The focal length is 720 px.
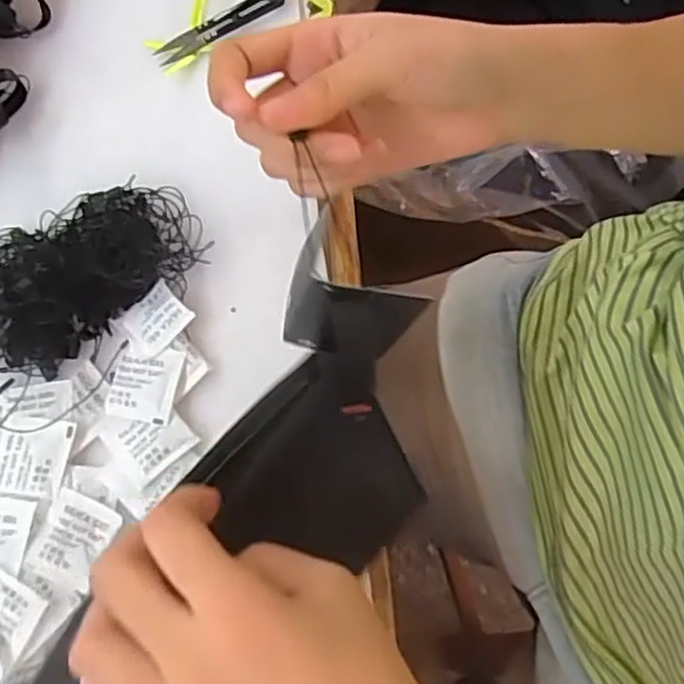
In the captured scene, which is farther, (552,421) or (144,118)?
(144,118)

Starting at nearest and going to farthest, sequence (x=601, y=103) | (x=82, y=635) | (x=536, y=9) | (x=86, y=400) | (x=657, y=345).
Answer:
1. (x=82, y=635)
2. (x=601, y=103)
3. (x=657, y=345)
4. (x=86, y=400)
5. (x=536, y=9)

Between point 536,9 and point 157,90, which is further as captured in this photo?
point 536,9

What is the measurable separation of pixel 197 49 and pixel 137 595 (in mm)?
363

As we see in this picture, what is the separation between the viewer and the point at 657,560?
0.367 metres

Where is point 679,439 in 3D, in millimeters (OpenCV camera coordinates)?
(153, 40, 350)

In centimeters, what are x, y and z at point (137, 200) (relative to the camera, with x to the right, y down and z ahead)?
(-12.6, -8.8, 42.8)

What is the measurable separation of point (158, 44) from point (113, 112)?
0.197ft

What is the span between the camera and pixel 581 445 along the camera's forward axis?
0.413 meters

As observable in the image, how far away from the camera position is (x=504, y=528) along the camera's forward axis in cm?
48.4

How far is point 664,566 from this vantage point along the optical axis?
1.193ft

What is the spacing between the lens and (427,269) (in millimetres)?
633

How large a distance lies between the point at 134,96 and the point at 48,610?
0.336 m

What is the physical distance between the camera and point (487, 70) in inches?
10.88

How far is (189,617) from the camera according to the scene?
0.258 metres

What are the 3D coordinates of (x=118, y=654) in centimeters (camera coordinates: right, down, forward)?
(-7.4, 9.9, 25.9)

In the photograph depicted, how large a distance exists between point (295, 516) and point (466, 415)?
7.58 inches

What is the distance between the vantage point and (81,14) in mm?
497

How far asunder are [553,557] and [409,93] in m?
0.287

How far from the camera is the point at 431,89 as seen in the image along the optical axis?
26.9 centimetres

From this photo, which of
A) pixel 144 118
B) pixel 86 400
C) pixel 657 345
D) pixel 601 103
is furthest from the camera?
pixel 144 118

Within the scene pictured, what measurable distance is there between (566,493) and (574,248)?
0.531 ft

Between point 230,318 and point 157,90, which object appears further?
point 157,90
